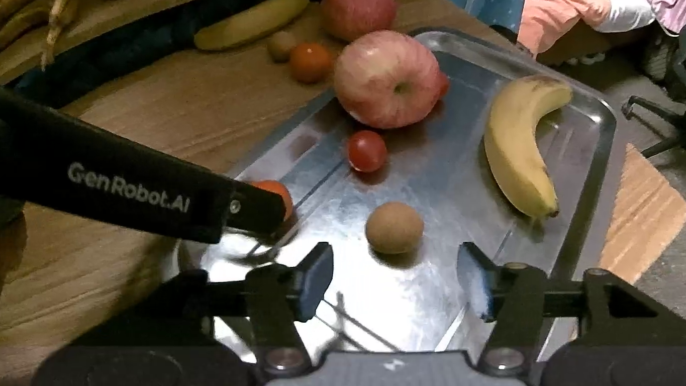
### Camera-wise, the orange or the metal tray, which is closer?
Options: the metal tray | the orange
the orange

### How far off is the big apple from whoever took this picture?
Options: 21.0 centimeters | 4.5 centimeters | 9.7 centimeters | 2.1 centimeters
21.0 centimeters

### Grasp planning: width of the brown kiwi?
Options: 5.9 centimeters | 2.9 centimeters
2.9 centimeters

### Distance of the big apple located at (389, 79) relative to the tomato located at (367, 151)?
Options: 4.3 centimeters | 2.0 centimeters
4.3 centimeters

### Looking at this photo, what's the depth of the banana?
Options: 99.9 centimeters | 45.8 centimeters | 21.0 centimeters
21.0 centimeters

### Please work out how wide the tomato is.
2.4 centimeters

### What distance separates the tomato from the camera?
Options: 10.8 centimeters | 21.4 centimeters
21.4 centimeters

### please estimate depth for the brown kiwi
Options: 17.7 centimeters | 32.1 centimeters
17.7 centimeters

